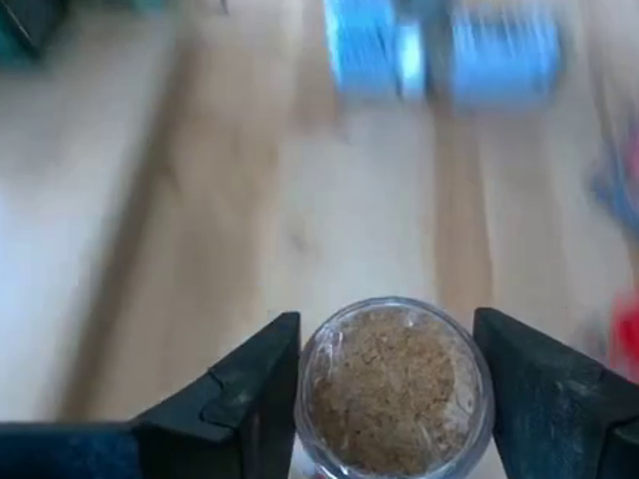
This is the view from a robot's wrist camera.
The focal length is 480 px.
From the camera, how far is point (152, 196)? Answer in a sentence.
Point (152, 196) is at a depth of 12.4 inches.
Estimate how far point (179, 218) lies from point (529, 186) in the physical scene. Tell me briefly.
Straight-line distance, point (529, 186) to point (179, 218): 8.7 inches.
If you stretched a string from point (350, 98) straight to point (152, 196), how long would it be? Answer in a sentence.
A straight line from point (350, 98) to point (152, 196) would be 6.0 inches long.
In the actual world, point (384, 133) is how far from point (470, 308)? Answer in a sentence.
A string stretched from point (384, 133) to point (470, 308) would measure 5.3 inches.
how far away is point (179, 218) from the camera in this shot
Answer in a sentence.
Seen from the camera, point (179, 218) lies at a depth of 12.0 inches.
